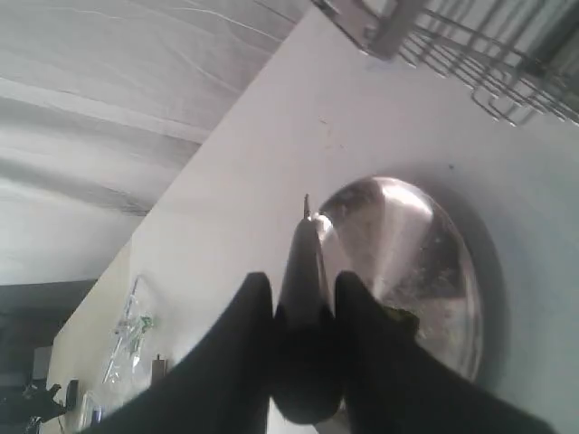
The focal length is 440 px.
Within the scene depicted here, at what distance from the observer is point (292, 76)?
2.255 ft

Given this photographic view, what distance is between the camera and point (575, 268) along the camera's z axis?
11.49 inches

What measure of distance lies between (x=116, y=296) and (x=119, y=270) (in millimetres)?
75

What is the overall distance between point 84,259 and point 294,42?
102.9 cm

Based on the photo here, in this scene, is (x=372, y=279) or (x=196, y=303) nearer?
(x=372, y=279)

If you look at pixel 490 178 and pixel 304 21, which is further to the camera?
pixel 304 21

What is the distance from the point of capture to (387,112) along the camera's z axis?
486 millimetres

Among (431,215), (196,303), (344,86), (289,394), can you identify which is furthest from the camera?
(196,303)

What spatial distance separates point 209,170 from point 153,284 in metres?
0.291

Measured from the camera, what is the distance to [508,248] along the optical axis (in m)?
0.333

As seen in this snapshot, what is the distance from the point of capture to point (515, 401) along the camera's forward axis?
11.82 inches

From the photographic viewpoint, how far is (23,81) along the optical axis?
0.858m

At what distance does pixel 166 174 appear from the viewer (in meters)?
1.127

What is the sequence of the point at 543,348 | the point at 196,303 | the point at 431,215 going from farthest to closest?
the point at 196,303 → the point at 431,215 → the point at 543,348

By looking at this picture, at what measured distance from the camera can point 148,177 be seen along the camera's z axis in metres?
1.128

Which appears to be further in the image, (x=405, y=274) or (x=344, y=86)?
(x=344, y=86)

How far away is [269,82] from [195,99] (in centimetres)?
25.6

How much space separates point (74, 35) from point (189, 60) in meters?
0.201

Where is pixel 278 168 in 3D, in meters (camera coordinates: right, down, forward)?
(-0.015, -0.041, 0.648)

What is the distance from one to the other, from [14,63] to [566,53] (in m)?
0.872

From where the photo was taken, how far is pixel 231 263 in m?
0.689

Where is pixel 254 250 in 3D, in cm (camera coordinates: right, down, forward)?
(-4.9, 7.7, 64.1)

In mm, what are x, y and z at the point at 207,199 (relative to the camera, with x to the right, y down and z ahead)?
(-151, 5, 834)
